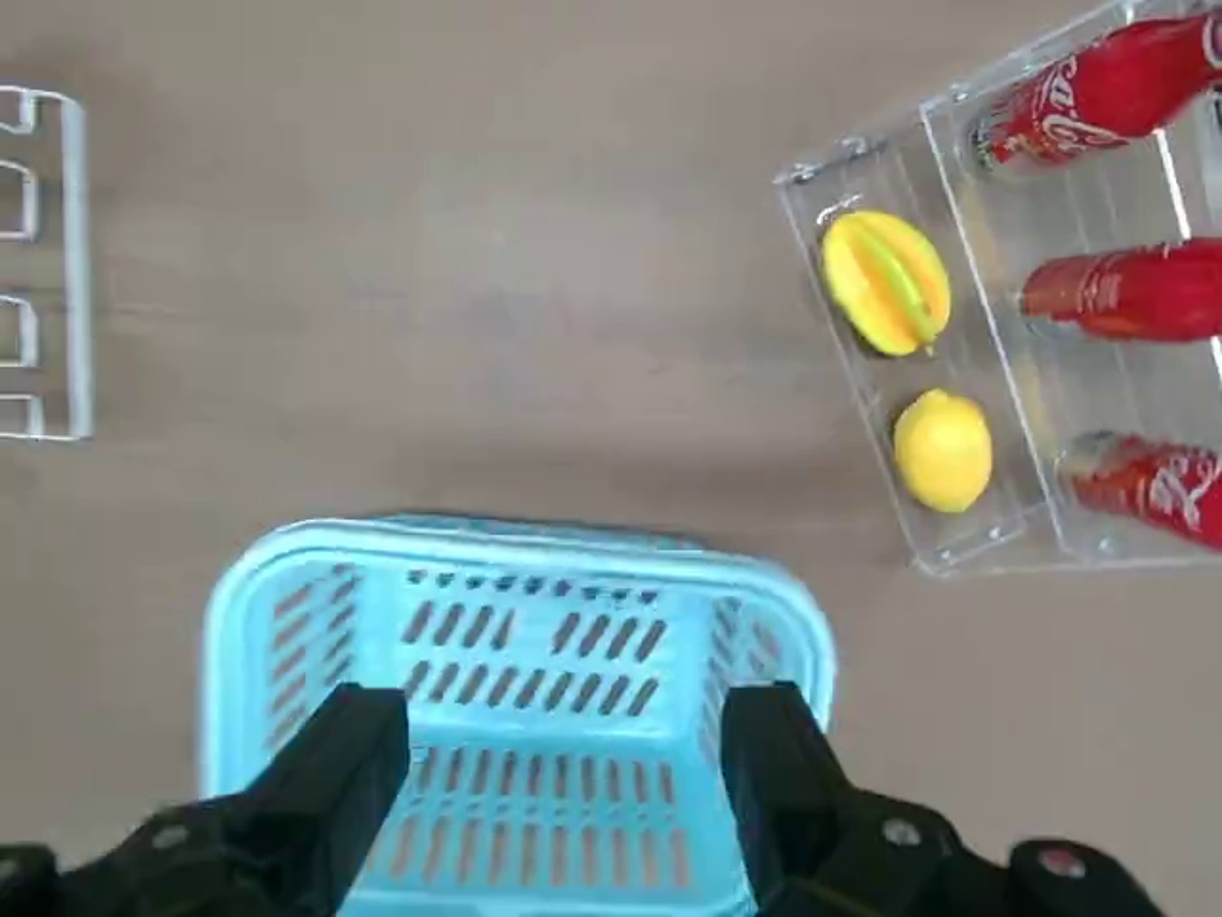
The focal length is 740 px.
To set a cup down as far from the yellow fruit at (944, 444) as possible, which side of the image should it go on, left or right?
left
Pushing it toward the image centre, which direction does the red drink bottle at (1096, 100) go: left or right?
left
If you covered the half of the photo that doesn't show the red drink bottle at (1096, 100), which half would stay visible, right or left?
right
